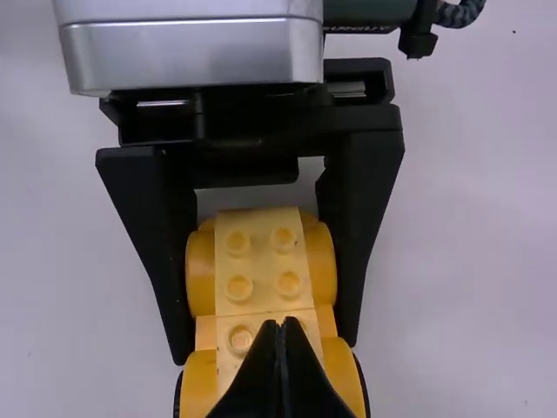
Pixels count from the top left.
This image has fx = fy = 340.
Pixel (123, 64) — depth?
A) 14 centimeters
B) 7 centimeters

B

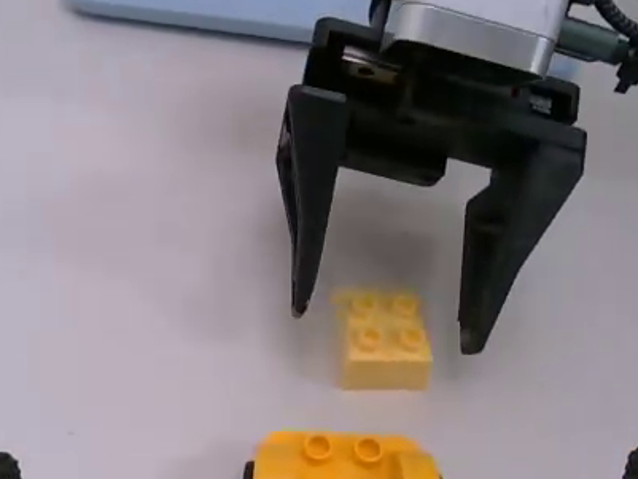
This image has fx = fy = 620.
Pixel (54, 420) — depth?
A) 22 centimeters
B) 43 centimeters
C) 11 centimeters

A

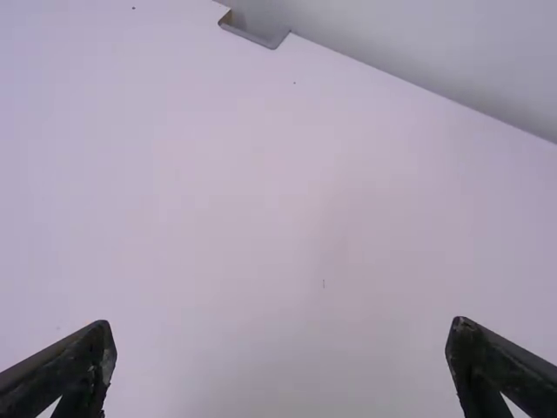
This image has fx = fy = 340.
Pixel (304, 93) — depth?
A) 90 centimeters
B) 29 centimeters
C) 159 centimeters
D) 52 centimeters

B

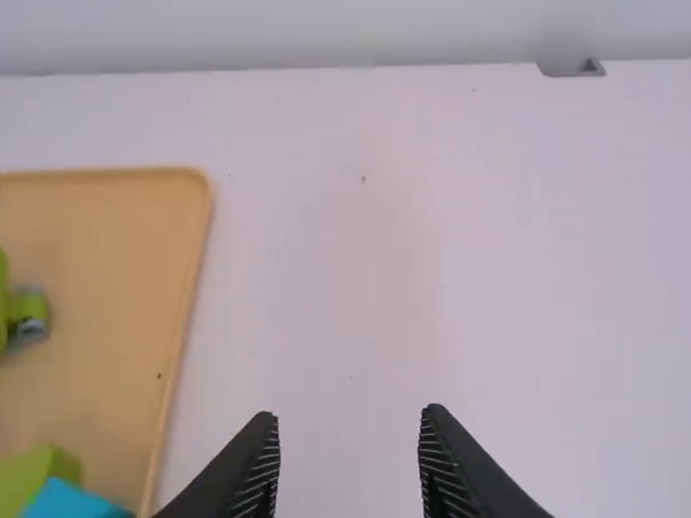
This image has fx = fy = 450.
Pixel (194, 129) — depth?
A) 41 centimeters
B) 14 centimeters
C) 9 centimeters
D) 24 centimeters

A

